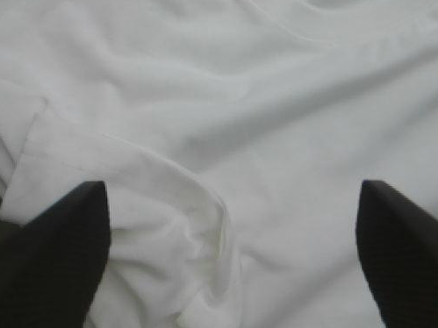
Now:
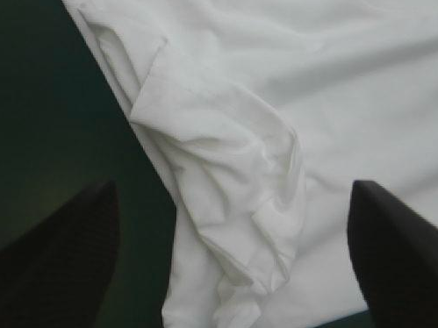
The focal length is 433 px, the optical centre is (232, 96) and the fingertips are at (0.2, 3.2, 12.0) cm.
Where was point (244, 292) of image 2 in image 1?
out of view
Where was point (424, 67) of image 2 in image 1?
[367, 105]
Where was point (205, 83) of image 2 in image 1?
[103, 155]
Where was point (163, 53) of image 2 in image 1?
[42, 121]
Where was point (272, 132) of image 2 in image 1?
[195, 204]
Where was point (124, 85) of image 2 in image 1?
out of view
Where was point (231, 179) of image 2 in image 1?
[145, 277]
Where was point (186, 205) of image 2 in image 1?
[92, 319]
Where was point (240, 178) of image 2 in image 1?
[157, 274]
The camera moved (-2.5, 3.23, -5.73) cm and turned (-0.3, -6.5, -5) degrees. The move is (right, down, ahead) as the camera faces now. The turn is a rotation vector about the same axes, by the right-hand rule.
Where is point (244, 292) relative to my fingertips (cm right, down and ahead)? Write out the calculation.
Match in image 1: out of view, so can't triangulate
Depth ≈ 30.0 cm
Right of the camera ≈ 0.8 cm
Down from the camera ≈ 13.4 cm
From the fingertips = (right, down, depth) − fingertips = (0.8, 13.4, 30.0) − (0.2, 3.2, 12.0) = (0.6, 10.2, 18.0) cm
Is that point where the fingertips would close? no
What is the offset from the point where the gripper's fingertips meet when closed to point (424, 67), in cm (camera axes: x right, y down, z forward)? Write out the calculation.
Match in image 1: (367, 105)
Lens distortion: small
With the camera's turn undone = (367, 105) rotated by (0.3, 6.5, 5) degrees = (422, 118)
Parallax in y = 118 − 67 = 51 px
Pixels from centre = 118 − 96 = 22 px
Depth = (focal length × move down − pixels from centre × move ahead) / parallax = (433 × 3.23 − 22 × (-5.73)) / 51 = (1398.59 − (-126.06)) / 51 = 1524.65 / 51 = 29.9 cm
Right of the camera = (x − centre x) × depth / focal length = (424 − 232) × 29.9 / 433 = 13.3 cm
Down from the camera = (y − centre y) × depth / focal length = (67 − 96) × 29.9 / 433 = -2.0 cm
From the fingertips = (right, down, depth) − fingertips = (13.3, -2.0, 29.9) − (0.2, 3.2, 12.0) = (13.1, -5.2, 17.9) cm
Is that point where the fingertips would close? no
